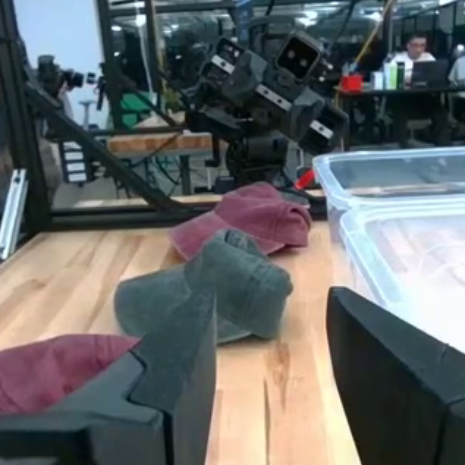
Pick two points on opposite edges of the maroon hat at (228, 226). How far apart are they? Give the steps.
Actual size ≈ 18.6 cm
Endpoints: (170, 240), (307, 208)
Apparent size = sqrt((307 - 170)^2 + (240 - 208)^2) = 141 px
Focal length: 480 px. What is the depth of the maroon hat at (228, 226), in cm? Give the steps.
Distance from the camera = focal length * actual size / apparent size = 480 * 18.6 / 141 = 63.3 cm
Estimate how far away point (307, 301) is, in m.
0.51
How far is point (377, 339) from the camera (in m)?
0.08
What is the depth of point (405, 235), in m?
0.33
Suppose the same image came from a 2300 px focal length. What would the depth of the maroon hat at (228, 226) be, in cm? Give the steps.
Distance from the camera = focal length * actual size / apparent size = 2300 * 18.6 / 141 = 303.4 cm
